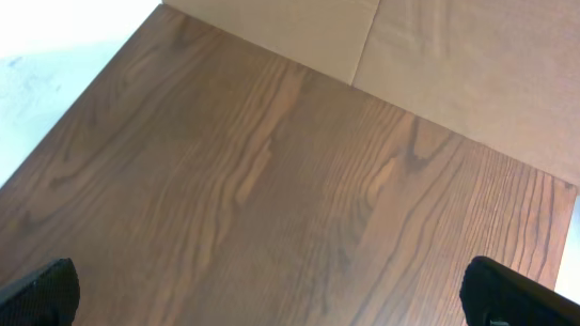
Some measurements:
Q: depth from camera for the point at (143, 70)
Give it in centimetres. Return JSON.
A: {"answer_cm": 61.8}
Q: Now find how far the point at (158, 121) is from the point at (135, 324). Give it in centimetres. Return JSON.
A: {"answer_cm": 31.5}
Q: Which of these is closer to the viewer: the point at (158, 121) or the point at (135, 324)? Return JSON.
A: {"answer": "point at (135, 324)"}
